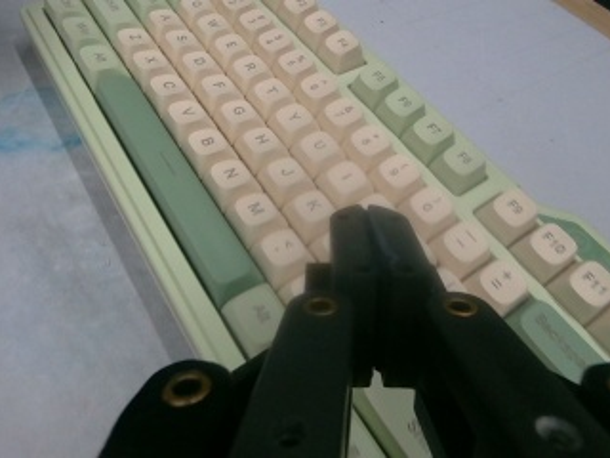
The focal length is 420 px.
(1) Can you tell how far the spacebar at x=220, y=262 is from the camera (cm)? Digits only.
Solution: 13.8
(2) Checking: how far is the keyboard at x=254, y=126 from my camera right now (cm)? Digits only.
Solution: 17.6
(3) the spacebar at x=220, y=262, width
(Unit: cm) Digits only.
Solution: 1.7
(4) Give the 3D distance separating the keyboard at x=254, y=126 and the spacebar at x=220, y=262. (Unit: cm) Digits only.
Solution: 6.6
